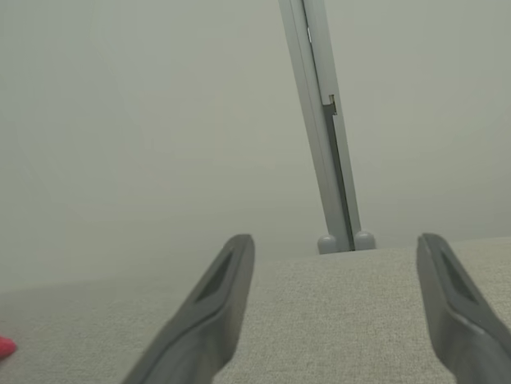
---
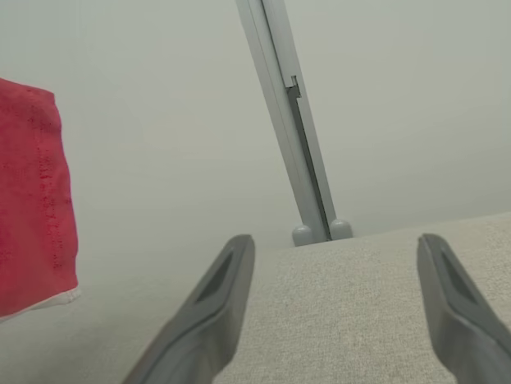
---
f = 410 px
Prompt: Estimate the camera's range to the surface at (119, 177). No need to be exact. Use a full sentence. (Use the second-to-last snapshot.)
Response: The surface at (119, 177) has a depth from the camera of 855 mm.

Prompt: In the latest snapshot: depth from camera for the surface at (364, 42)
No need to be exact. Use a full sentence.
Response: The surface at (364, 42) is at a depth of 599 mm.

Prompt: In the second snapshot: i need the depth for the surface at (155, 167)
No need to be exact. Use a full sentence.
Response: The camera sees the surface at (155, 167) at a depth of 765 mm.

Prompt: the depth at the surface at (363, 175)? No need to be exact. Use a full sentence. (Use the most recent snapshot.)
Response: The range from the camera to the surface at (363, 175) is 679 mm.

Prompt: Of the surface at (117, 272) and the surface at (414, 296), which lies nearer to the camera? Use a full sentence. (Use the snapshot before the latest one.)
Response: Looking at the surface at (117, 272) and the surface at (414, 296), what sits nearer the lens is the surface at (414, 296).

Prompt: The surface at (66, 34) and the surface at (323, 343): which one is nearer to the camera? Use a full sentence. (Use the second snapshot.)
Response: Of the two, the surface at (66, 34) and the surface at (323, 343), the one nearest the camera is the surface at (323, 343).

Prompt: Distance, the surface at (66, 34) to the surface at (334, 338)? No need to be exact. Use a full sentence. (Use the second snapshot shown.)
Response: The actual distance between the surface at (66, 34) and the surface at (334, 338) is close to 664 mm.

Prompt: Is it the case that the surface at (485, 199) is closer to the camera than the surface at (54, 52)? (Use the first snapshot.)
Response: yes

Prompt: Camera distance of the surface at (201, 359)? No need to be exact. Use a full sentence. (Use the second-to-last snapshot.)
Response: Seen from the camera, the surface at (201, 359) lies at a depth of 75 mm.

